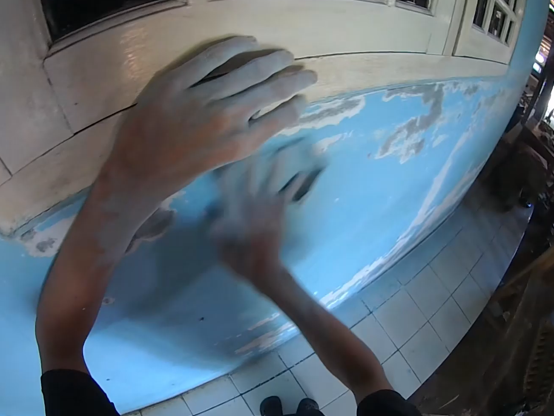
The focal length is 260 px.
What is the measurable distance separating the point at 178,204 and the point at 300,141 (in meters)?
0.139

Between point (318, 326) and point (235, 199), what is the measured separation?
211 millimetres

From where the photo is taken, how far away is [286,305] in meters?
0.322

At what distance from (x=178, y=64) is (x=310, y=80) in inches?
3.93

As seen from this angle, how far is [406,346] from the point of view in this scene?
4.298 feet

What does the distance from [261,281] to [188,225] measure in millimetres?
114

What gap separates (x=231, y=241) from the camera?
26.4 centimetres

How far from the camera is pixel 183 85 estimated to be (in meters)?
0.138

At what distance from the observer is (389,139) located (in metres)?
0.373

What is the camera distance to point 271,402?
3.657 feet

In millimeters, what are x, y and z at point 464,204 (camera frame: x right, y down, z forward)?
(1824, -61, 2073)

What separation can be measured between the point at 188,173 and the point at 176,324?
38.3 centimetres

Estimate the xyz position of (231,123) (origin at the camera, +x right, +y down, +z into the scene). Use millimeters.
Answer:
(-26, -50, 148)

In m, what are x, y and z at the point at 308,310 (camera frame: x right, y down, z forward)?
(0.042, 0.135, 0.326)

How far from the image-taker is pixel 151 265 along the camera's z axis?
0.273m

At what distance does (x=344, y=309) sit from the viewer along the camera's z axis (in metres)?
1.447

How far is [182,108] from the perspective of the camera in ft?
0.456
